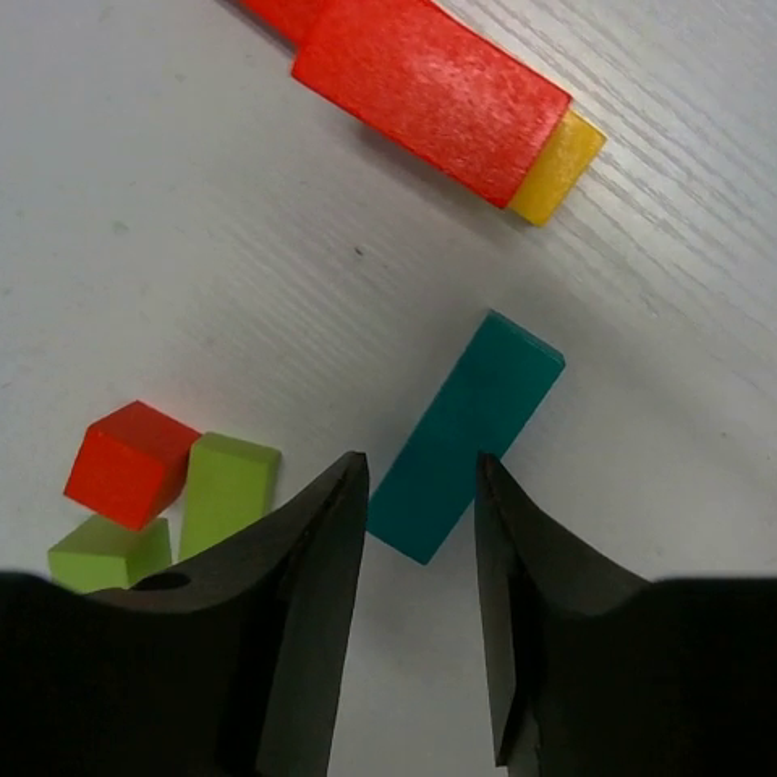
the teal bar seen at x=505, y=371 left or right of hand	Right
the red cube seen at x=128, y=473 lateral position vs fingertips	0.084 meters left
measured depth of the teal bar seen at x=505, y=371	0.173 meters
